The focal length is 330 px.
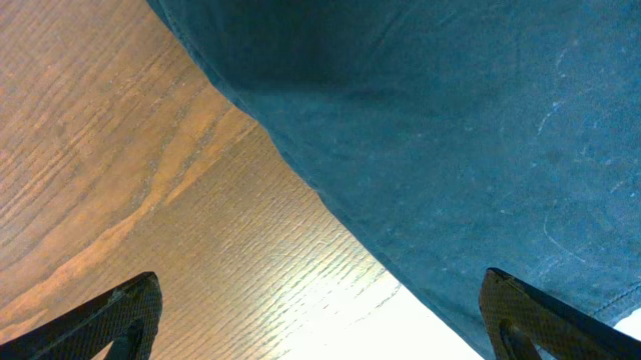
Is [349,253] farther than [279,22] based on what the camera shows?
Yes

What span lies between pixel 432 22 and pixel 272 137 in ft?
0.44

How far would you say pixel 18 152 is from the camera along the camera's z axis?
0.26 metres

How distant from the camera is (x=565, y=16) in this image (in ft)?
0.68

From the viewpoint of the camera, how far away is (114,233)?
0.26 metres

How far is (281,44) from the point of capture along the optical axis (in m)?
0.23

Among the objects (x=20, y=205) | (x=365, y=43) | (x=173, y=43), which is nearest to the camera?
(x=365, y=43)

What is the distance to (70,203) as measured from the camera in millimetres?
259

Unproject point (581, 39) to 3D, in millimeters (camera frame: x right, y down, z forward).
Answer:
(171, -90, 209)

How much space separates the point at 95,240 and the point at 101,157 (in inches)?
2.67

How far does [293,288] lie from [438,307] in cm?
10.9

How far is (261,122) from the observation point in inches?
9.29

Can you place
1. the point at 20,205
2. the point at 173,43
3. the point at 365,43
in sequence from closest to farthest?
the point at 365,43 → the point at 173,43 → the point at 20,205

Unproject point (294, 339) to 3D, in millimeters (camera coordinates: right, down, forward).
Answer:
(-18, 127, 255)

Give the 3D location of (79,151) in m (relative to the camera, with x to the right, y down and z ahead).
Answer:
(-0.189, -0.022, 0.255)

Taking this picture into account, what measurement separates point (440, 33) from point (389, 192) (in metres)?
0.11

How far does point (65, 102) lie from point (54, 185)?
6.7 centimetres

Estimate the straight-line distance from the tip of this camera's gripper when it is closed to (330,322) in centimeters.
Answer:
17.5

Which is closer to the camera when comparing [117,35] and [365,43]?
[365,43]

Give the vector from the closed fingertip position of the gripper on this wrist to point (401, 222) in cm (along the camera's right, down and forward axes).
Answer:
(6.0, -0.3, 13.9)

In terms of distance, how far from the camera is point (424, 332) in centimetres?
24.7

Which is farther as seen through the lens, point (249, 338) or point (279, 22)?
point (249, 338)

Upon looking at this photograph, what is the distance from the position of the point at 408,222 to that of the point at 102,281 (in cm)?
24.8

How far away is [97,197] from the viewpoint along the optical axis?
25.7 centimetres

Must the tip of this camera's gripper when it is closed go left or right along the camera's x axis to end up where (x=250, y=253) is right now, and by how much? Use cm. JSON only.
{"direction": "left", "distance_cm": 5.1}

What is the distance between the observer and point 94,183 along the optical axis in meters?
0.26

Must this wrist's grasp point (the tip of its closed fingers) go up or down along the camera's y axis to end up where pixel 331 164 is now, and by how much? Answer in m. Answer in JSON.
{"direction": "up", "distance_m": 0.045}
